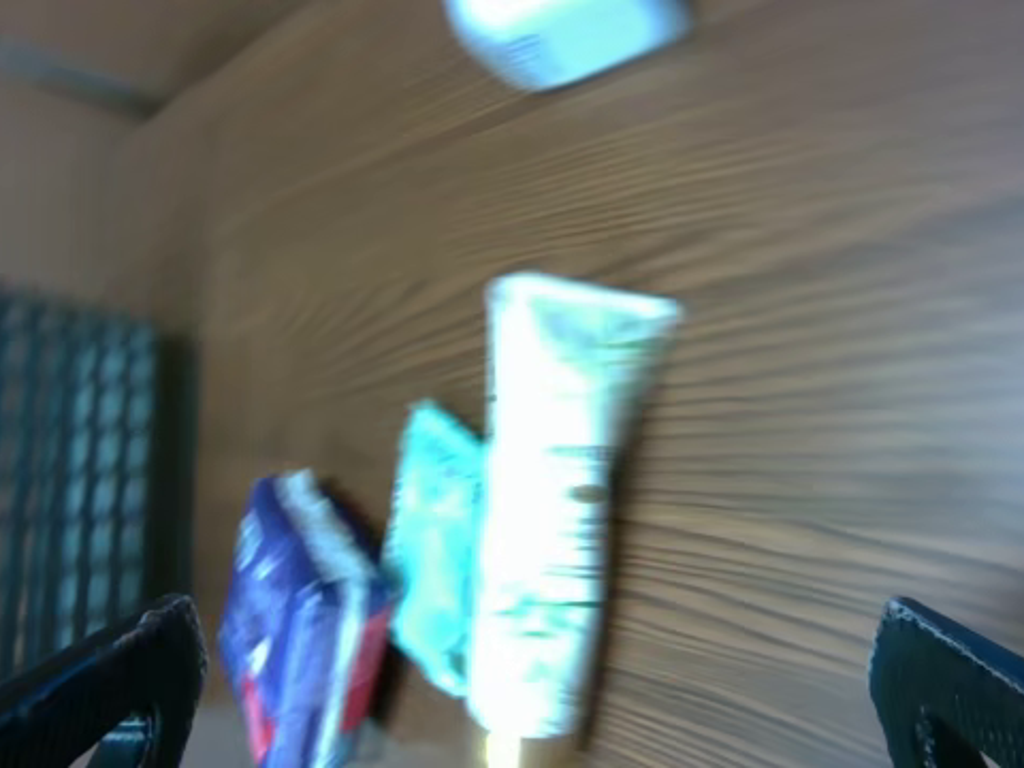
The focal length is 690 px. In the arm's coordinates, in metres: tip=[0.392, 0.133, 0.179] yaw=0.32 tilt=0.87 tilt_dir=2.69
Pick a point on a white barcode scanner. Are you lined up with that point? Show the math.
White barcode scanner: pixel (542, 41)
Where the gripper would land if lowered vertically: (890, 540)
Offset right in the picture ≈ -0.131 m
Offset up in the picture ≈ 0.228 m
Picture right, in the arm's axes = (cos(yaw), sin(yaw)) = (cos(0.32), sin(0.32)) = (0.949, 0.315)
Picture up, in the arm's axes = (-sin(yaw), cos(yaw)) = (-0.315, 0.949)
Move = offset right * picture right + offset up * picture up = -0.131 * (0.949, 0.315) + 0.228 * (-0.315, 0.949) = (-0.196, 0.175) m
Goal = tip + move = (0.392, 0.133) + (-0.196, 0.175) = (0.196, 0.308) m
Distance to move = sqrt((-0.196)^2 + 0.175^2) = 0.263 m
Lined up (within 0.02 m)? 0.263 >= 0.02, so no
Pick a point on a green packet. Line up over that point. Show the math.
Green packet: pixel (438, 489)
Where the gripper would land if lowered vertically: (890, 540)
Offset right in the picture ≈ -0.202 m
Offset up in the picture ≈ 0.014 m
Picture right, in the arm's axes = (cos(yaw), sin(yaw)) = (cos(0.32), sin(0.32)) = (0.949, 0.315)
Picture up, in the arm's axes = (-sin(yaw), cos(yaw)) = (-0.315, 0.949)
Move = offset right * picture right + offset up * picture up = -0.202 * (0.949, 0.315) + 0.014 * (-0.315, 0.949) = (-0.196, -0.050) m
Goal = tip + move = (0.392, 0.133) + (-0.196, -0.050) = (0.196, 0.083) m
Distance to move = sqrt((-0.196)^2 + (-0.050)^2) = 0.202 m
Lined up already (within 0.02 m)? 0.202 >= 0.02, so no
